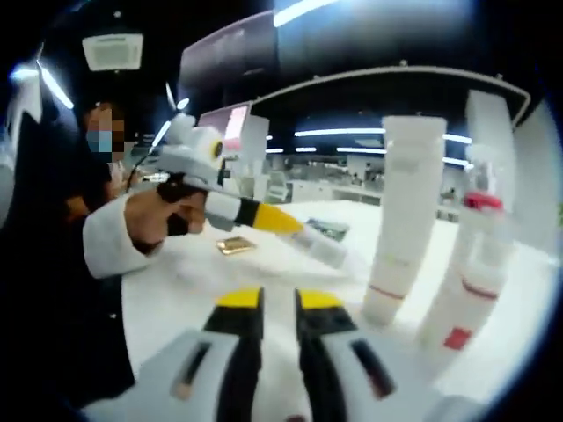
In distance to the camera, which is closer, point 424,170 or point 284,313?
point 424,170

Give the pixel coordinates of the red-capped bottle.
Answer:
(465, 267)

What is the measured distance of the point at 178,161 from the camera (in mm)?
181

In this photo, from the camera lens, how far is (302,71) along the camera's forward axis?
2521 mm

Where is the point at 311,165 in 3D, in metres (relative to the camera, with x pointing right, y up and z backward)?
(0.885, 1.205, -5.049)

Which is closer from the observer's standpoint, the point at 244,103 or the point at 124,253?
the point at 124,253

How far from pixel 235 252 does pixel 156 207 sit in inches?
5.83

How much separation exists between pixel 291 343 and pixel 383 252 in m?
0.106

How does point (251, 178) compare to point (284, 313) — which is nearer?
point (284, 313)

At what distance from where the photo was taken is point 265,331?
12.9cm

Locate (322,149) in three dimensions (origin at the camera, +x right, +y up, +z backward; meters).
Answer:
(1.262, 1.788, -5.247)

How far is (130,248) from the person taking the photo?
0.159 m

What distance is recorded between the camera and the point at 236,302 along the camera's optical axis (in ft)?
0.289

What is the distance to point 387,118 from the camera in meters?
0.130

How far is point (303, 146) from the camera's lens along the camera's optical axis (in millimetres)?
5269

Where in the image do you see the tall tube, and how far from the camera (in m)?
(403, 220), 0.121 m

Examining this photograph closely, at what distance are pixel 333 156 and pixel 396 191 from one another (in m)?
5.509

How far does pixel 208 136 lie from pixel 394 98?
12.808 ft

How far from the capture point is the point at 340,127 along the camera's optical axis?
15.050ft
